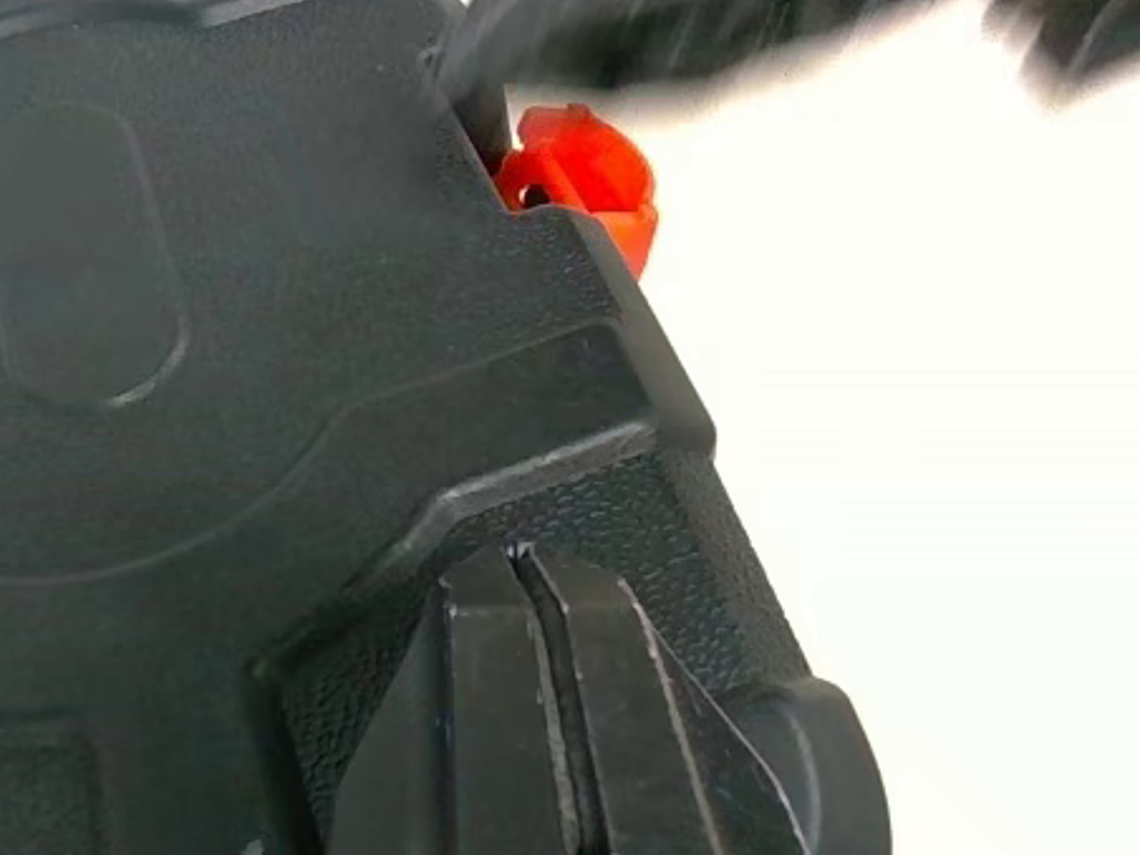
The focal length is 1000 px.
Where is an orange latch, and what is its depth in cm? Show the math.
Pixel: (581, 177)
Edge pixels: (517, 140), (656, 215)
Size in the image = √((656 - 517)² + (215 - 140)²) = 158 px
Real size ≈ 2.5 cm
Distance from the camera = focal length · real size / size in the image = 1000 · 2.5 / 158 = 15.8 cm
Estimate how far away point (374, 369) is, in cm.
12.4
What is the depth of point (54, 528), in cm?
11.5
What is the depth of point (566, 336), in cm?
12.4
